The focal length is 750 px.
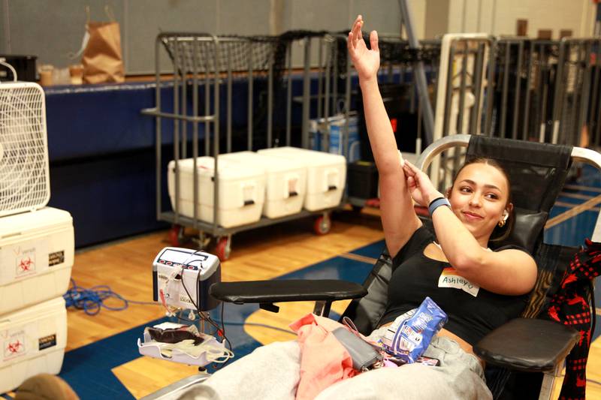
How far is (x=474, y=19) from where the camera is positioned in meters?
8.72

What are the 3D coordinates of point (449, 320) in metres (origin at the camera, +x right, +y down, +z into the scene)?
(0.42, 0.34, 2.12)

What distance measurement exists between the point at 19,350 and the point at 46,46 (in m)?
2.65

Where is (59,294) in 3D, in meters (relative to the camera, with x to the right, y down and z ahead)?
(-0.91, 0.36, 2.85)

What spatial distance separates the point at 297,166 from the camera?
15.2ft

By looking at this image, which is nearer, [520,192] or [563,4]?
[520,192]

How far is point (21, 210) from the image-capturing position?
2.77 metres

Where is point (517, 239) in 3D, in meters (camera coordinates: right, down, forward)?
(0.67, 0.12, 2.32)

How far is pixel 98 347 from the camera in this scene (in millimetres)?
3121

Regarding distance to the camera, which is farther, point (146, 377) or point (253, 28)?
point (253, 28)

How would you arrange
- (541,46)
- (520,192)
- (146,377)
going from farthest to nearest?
(541,46) > (146,377) > (520,192)

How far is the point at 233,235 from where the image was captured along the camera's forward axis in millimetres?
4918

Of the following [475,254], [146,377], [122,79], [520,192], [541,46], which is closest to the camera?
[475,254]

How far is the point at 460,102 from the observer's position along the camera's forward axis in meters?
4.83

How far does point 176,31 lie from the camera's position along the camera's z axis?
18.5 ft

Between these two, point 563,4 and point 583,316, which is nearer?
point 583,316

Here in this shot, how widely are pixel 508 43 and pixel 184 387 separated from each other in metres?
4.31

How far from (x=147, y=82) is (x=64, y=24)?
84cm

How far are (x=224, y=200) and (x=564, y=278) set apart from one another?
245 cm

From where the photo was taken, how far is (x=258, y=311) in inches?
140

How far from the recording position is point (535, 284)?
85.7 inches

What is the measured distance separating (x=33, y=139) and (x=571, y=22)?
9178 millimetres

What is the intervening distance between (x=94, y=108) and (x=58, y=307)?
5.41 feet
